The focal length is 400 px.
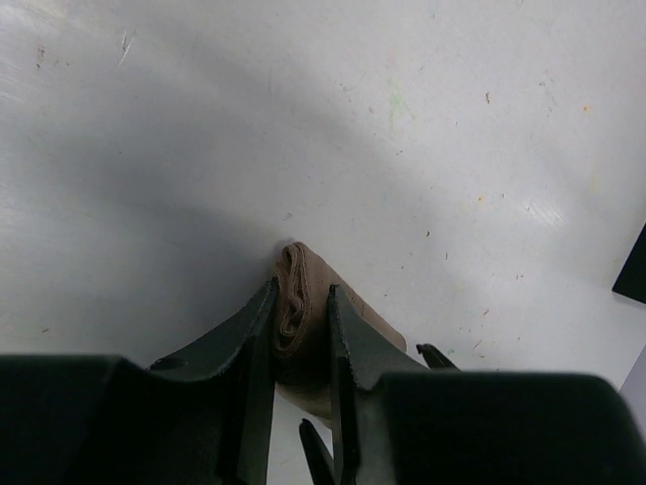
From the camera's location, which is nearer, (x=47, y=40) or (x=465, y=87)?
(x=47, y=40)

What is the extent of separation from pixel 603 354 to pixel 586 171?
309mm

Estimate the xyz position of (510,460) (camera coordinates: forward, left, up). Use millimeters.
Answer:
(30, -14, -16)

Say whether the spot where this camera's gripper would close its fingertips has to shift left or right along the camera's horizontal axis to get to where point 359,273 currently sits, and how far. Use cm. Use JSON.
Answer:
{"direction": "right", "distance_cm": 2.4}

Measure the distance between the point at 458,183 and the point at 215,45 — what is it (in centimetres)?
14.1

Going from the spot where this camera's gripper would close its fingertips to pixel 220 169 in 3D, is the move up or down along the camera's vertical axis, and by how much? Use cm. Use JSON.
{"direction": "up", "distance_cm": 4.4}

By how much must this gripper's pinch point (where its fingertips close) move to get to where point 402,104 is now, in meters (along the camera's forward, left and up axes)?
(0.021, -0.041, 0.078)

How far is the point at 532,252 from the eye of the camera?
0.933 ft

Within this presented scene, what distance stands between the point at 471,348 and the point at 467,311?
0.126 feet

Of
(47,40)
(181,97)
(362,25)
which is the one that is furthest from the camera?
(362,25)

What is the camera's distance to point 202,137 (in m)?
0.129

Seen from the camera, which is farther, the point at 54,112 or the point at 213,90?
the point at 213,90

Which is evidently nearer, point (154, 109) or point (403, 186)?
point (154, 109)

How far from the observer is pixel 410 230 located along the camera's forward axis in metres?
0.201

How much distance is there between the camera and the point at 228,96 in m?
0.129

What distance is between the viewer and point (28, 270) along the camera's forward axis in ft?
0.376

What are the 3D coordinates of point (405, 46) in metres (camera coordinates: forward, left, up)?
(0.161, -0.034, 0.081)

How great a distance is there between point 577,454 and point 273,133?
0.429ft

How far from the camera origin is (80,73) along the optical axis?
105 mm

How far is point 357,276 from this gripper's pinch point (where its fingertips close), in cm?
4.8

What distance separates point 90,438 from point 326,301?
114 millimetres

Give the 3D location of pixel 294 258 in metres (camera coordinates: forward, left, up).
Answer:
(0.153, 0.011, -0.005)

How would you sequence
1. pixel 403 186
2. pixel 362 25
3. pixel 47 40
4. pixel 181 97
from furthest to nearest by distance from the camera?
pixel 403 186 > pixel 362 25 > pixel 181 97 > pixel 47 40

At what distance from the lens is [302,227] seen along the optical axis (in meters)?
0.164

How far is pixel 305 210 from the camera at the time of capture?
0.530 feet

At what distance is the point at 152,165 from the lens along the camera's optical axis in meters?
0.123

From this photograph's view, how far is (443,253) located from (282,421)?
125mm
